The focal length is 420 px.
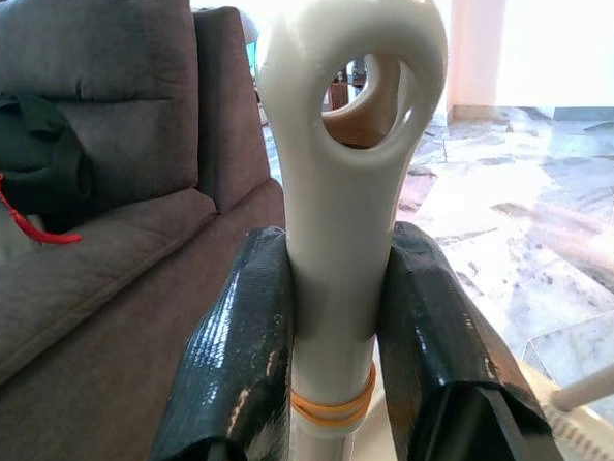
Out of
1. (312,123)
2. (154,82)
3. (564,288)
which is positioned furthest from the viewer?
(564,288)

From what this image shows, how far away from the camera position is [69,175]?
2.405 feet

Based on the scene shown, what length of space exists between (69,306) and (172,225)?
9.73 inches

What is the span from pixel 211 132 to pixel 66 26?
329 mm

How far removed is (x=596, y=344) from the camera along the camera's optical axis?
3.429 feet

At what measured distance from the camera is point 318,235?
74 millimetres

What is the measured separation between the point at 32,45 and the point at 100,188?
1.053 feet

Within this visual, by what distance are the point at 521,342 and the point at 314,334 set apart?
1164 millimetres

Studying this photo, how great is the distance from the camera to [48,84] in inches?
33.13

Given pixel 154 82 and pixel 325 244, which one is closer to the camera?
pixel 325 244

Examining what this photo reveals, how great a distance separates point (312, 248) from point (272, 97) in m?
0.03

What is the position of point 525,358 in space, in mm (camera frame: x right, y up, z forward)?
(535, -313, 1037)

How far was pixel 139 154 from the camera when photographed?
0.80 meters

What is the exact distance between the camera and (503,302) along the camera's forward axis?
3.993ft

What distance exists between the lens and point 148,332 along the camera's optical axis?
738 millimetres

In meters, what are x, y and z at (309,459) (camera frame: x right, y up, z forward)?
(0.001, -0.063, 0.116)

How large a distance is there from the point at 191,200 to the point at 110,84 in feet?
0.87

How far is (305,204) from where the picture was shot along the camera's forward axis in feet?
0.23

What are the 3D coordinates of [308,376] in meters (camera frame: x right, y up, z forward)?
(0.000, -0.034, 0.098)

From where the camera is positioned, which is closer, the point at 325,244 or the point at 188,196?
the point at 325,244

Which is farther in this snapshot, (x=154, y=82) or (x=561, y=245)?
(x=561, y=245)

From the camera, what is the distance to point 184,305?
2.681 ft

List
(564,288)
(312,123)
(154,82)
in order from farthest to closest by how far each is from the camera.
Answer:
(564,288) > (154,82) > (312,123)
